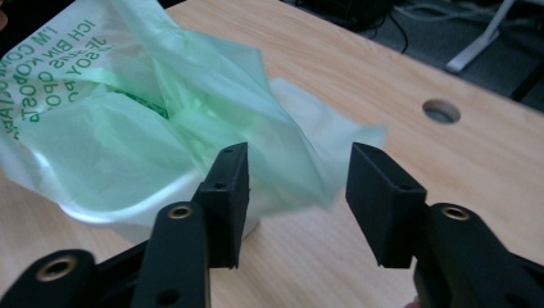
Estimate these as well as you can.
Q: distance camera the spot at (x=121, y=286)
Use a full sentence.
A: The camera sees the spot at (x=121, y=286) at a depth of 2.4 inches.
Q: distance camera the spot at (x=211, y=199)
Use a full sentence.
A: The camera sees the spot at (x=211, y=199) at a depth of 2.8 inches.
Q: distance camera the spot at (x=439, y=293)
Use a full sentence.
A: The camera sees the spot at (x=439, y=293) at a depth of 2.4 inches.
Q: distance camera the spot at (x=430, y=50)
Use a full sentence.
A: The camera sees the spot at (x=430, y=50) at a depth of 59.9 inches.
Q: distance camera the spot at (x=55, y=162)
Use a full sentence.
A: The camera sees the spot at (x=55, y=162) at a depth of 5.6 inches.
